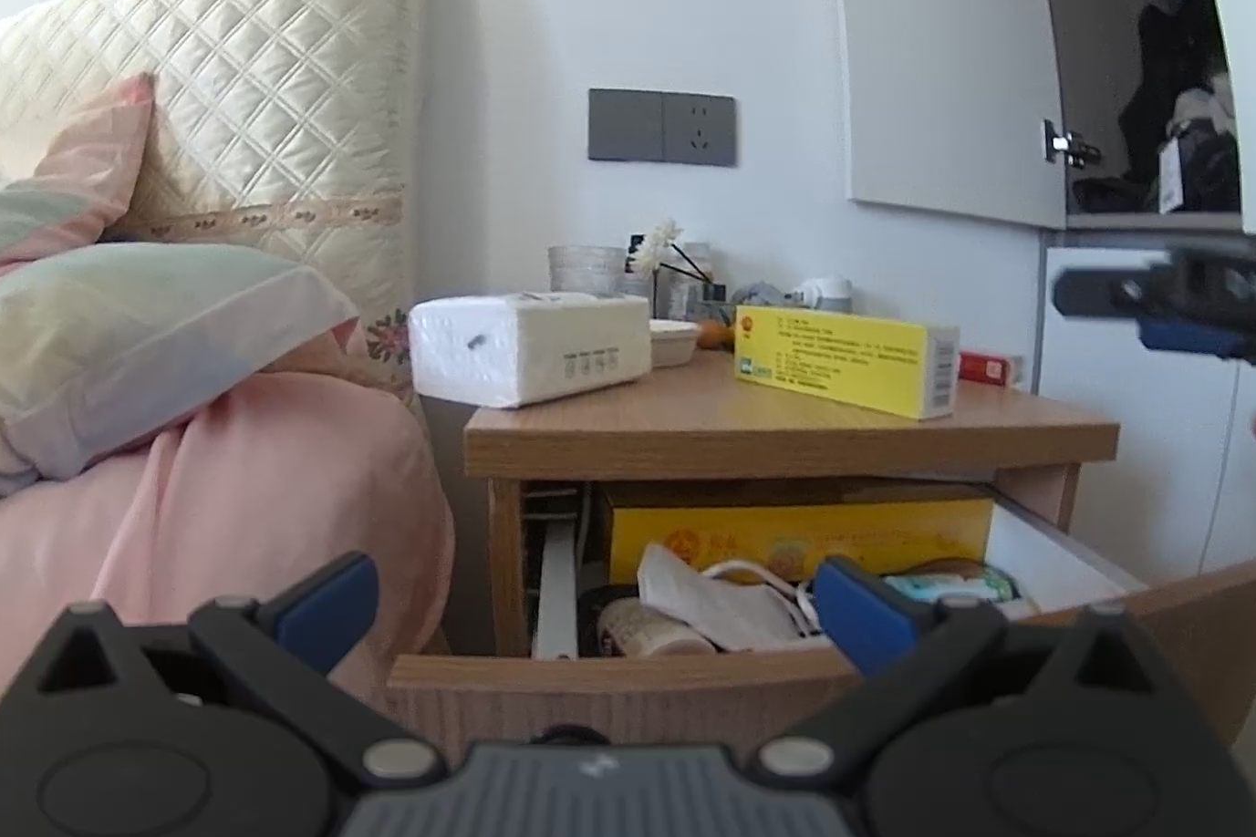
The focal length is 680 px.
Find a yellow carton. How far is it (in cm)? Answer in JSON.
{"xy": [795, 532], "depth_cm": 39.5}
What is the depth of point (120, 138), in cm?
50.8
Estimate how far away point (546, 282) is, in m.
0.764
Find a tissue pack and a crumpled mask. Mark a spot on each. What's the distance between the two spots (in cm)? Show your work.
Tissue pack: at (528, 347), depth ~ 36.0 cm
Crumpled mask: at (712, 603), depth ~ 35.3 cm
Offset across the image ~ 17.0 cm
Depth offset = 36.0 - 35.3 = 0.7 cm
Total distance = sqrt(offset across the image**2 + depth offset**2) = sqrt(17.0**2 + 0.7**2) = 17.0 cm
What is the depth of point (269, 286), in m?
0.405
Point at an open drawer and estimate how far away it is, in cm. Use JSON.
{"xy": [792, 685], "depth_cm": 17.0}
